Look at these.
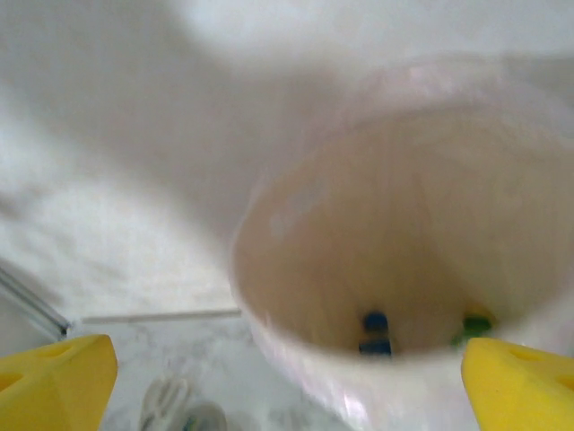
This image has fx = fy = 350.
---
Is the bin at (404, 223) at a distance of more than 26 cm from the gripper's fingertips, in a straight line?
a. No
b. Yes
b
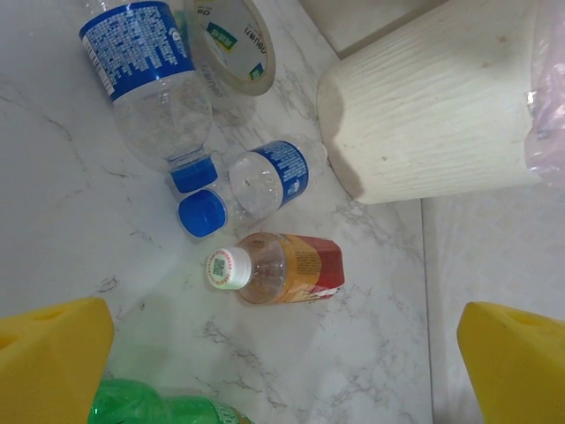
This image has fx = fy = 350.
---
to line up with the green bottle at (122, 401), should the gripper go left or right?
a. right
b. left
b
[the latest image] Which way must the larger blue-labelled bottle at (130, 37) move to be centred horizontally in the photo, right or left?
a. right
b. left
a
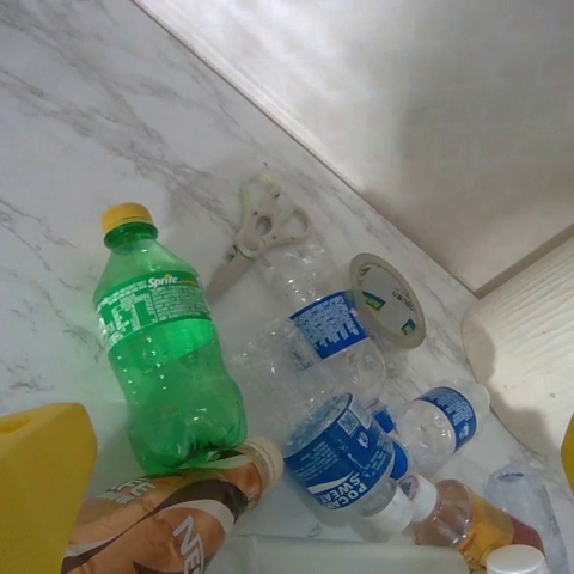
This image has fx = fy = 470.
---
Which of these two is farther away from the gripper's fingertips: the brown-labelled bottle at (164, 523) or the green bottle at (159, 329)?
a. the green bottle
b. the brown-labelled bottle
a
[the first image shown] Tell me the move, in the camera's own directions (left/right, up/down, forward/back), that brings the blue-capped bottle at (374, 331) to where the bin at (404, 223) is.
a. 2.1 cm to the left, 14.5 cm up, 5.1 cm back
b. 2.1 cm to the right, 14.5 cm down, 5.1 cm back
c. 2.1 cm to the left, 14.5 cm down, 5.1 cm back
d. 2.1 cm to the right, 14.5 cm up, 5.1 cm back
d
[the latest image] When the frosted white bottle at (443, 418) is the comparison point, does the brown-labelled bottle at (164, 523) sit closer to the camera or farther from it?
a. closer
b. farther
a
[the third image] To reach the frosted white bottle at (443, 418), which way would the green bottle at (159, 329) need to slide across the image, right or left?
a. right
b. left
a
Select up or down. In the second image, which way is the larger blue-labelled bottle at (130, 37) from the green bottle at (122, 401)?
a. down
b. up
b
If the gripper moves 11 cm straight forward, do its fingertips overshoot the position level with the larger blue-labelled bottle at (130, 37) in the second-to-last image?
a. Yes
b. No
b
